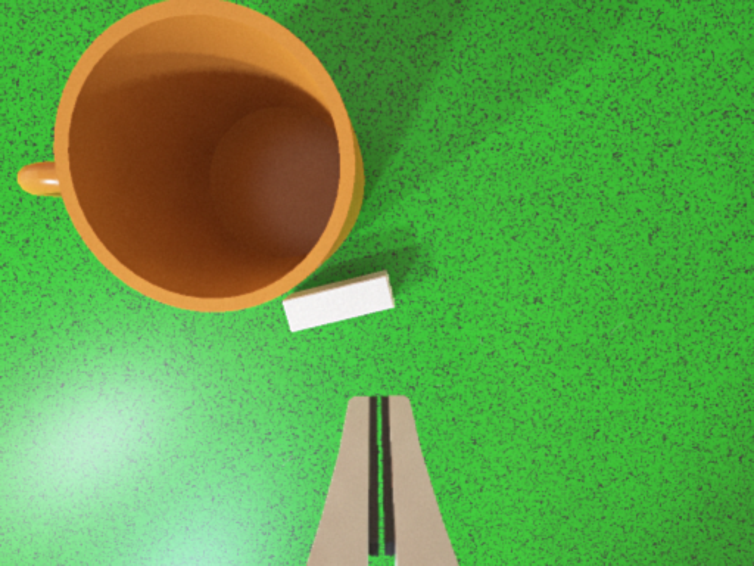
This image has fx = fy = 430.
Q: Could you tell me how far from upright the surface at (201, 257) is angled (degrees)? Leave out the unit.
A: 1
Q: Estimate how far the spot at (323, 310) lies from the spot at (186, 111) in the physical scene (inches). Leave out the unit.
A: 4.1
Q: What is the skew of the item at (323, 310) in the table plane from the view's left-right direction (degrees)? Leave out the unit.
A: 14
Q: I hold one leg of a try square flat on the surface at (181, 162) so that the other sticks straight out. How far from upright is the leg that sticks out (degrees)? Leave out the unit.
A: 87
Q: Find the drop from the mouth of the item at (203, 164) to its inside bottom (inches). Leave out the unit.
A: 3.7
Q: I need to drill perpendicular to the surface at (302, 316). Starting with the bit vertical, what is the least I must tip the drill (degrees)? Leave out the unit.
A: 0
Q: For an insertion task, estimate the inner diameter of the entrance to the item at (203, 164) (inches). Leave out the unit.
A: 3.1
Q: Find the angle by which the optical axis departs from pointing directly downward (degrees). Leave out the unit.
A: 10
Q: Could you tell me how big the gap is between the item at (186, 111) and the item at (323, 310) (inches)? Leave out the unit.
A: 0.5
